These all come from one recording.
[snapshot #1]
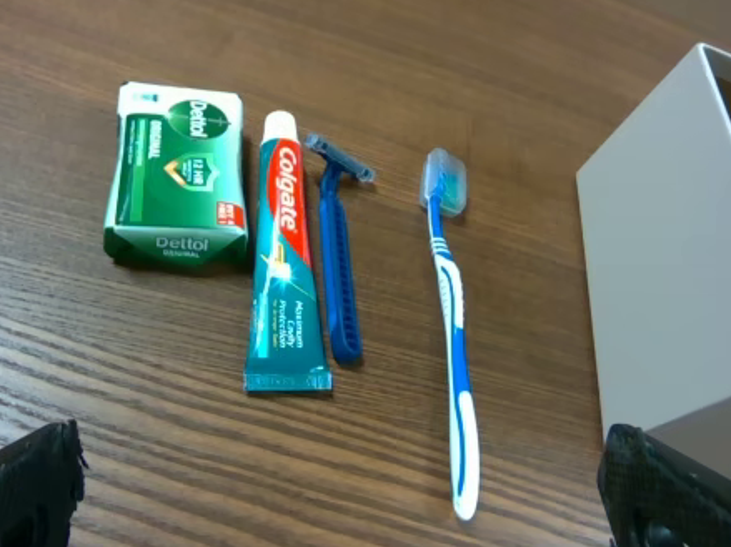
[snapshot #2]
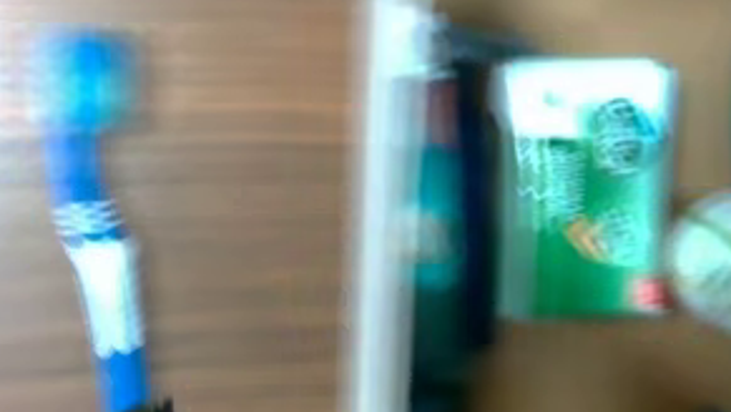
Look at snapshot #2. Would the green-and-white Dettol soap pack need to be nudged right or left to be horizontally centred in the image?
Left
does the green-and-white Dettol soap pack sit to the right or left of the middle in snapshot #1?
Left
